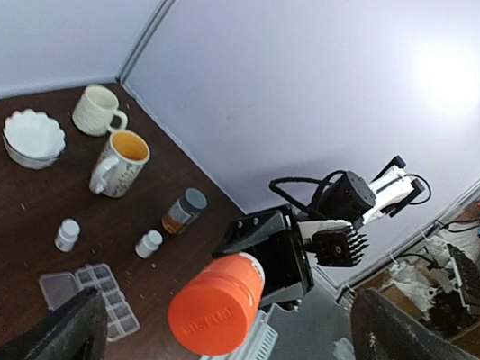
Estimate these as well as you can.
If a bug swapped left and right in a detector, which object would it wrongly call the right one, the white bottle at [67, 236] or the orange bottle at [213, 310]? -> the white bottle
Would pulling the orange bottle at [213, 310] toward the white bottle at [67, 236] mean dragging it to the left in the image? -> yes
